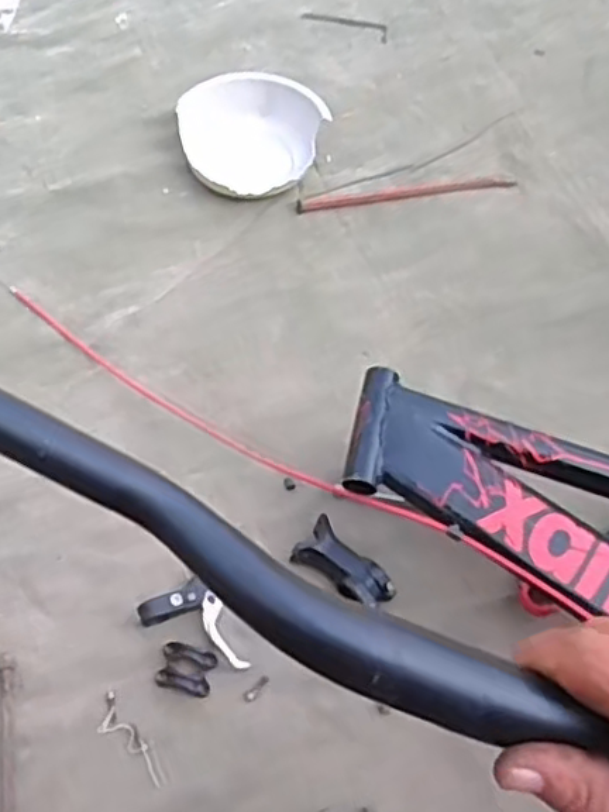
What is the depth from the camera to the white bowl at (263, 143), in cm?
103.2
